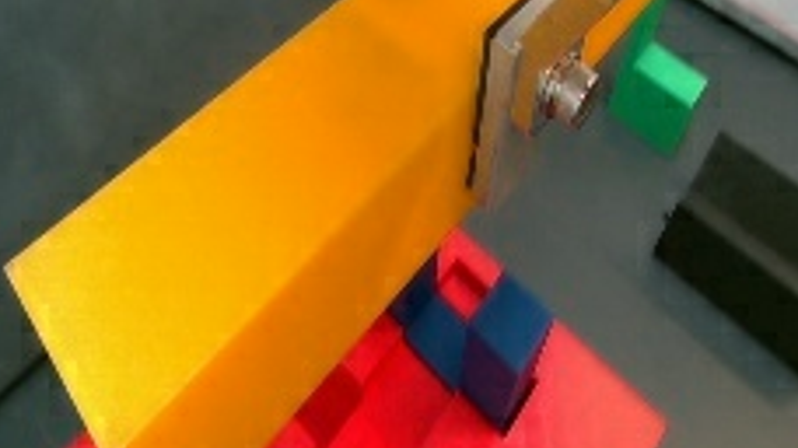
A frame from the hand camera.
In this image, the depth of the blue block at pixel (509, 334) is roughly 25.6cm.
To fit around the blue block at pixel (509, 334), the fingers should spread 3.2cm.
